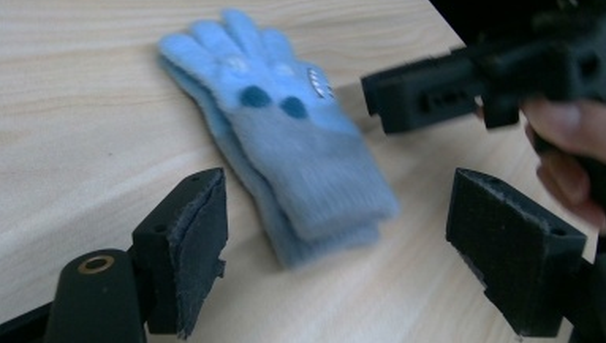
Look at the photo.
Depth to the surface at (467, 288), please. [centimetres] Somewhere near 19.7 centimetres.
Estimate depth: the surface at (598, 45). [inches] Its depth is about 4.5 inches.
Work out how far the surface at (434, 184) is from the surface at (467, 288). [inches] I get 2.7 inches.
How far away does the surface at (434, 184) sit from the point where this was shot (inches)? Approximately 9.0 inches.
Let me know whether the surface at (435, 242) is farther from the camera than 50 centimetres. No
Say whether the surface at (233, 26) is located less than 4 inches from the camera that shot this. No
